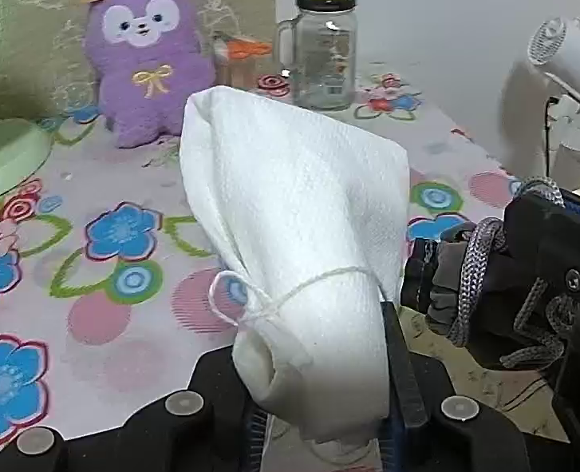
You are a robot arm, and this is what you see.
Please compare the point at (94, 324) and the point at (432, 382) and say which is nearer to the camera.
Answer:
The point at (432, 382)
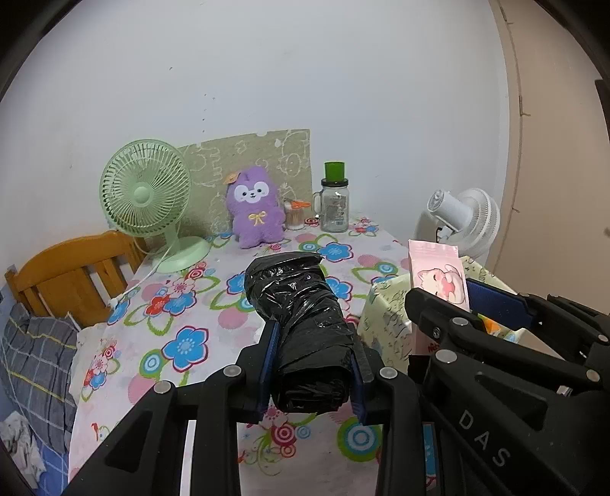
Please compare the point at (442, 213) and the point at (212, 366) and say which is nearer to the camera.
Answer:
The point at (212, 366)
